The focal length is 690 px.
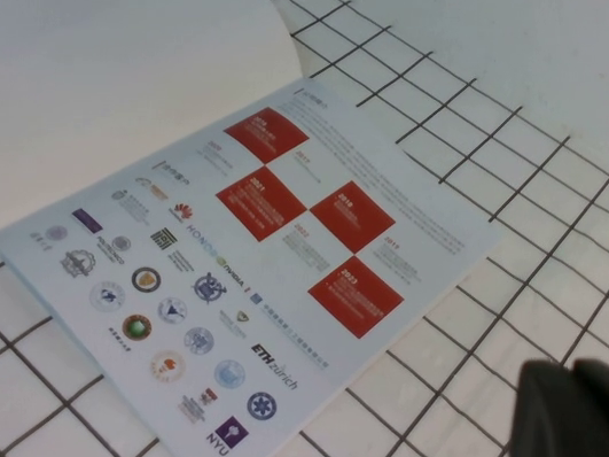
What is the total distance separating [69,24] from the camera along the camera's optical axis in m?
0.49

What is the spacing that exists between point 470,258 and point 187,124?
0.23m

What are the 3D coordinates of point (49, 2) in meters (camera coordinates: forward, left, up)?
(0.494, 0.181, 0.160)

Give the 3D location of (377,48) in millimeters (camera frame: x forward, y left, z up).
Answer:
(634, -67, 163)

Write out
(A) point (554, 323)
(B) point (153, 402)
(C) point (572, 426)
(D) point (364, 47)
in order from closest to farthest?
(C) point (572, 426) < (B) point (153, 402) < (A) point (554, 323) < (D) point (364, 47)

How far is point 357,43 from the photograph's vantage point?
2.086 ft

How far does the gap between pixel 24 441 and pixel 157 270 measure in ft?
0.41

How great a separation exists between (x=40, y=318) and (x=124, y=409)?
7.5 centimetres

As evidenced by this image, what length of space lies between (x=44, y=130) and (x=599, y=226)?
418 millimetres

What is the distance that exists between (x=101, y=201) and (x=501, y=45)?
0.36 meters

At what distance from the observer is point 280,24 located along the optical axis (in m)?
0.58

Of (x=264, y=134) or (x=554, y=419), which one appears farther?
(x=264, y=134)

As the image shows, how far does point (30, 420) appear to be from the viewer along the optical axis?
0.37m

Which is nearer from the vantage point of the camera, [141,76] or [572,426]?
[572,426]

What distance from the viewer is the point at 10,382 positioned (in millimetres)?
378

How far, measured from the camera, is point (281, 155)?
0.52 meters

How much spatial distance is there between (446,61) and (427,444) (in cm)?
36.9

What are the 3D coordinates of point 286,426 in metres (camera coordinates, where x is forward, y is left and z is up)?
(0.395, 0.010, -0.112)

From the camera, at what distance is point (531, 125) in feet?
1.99

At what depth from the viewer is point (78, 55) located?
1.599 feet

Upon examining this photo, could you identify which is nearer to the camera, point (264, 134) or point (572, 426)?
point (572, 426)

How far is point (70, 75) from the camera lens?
0.48m

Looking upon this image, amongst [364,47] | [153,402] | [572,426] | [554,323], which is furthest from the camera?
[364,47]
